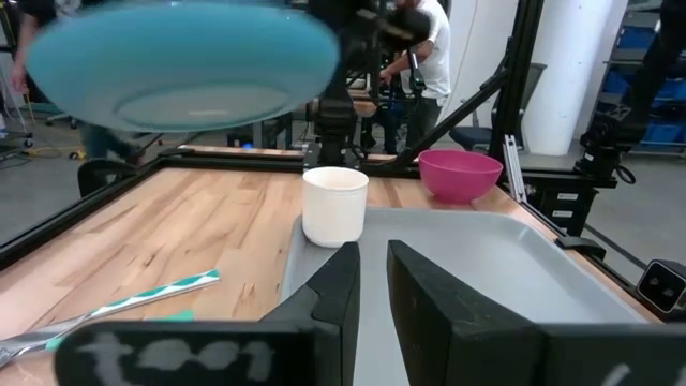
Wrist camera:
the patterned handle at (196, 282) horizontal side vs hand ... left
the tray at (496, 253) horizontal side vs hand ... right
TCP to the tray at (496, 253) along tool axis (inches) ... 13
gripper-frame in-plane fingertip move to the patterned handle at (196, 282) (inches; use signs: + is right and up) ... (-7, -6)
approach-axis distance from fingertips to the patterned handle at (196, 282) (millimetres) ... 218
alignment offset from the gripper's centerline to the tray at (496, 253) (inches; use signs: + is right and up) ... (8, -7)
